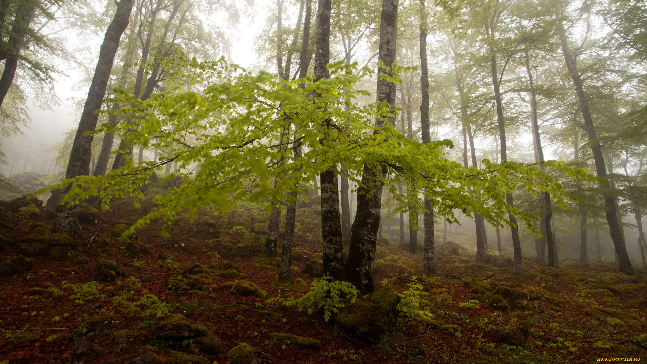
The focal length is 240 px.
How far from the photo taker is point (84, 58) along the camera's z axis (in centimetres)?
2119

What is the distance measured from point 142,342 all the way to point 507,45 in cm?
1677

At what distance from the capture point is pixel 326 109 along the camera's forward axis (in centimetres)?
363

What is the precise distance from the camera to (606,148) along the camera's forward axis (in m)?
13.6

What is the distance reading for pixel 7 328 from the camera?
3400 millimetres

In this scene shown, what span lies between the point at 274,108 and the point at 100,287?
17.9 ft

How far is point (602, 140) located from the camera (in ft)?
41.4

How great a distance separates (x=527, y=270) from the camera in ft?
39.6

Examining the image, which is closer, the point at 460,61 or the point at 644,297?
the point at 644,297

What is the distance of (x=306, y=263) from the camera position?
31.4 feet

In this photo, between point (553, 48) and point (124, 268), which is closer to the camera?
point (124, 268)

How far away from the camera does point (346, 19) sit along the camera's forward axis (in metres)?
10.1

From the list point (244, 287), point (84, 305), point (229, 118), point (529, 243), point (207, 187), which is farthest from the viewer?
point (529, 243)

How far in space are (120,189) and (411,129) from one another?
50.3 ft

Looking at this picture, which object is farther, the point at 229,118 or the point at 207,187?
the point at 229,118

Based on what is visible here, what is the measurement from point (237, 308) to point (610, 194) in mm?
17455

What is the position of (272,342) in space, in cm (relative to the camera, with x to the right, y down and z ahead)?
(-80, 254, 376)

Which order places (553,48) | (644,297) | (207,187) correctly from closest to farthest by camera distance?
(207,187) → (644,297) → (553,48)

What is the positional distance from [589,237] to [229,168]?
44868 mm

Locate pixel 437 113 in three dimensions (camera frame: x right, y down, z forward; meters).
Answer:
(8.94, -5.33, 18.67)

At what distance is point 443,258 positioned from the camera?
49.1 feet

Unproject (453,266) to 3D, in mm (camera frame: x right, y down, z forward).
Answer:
(6755, 4383, 12453)

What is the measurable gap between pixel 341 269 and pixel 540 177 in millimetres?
3718
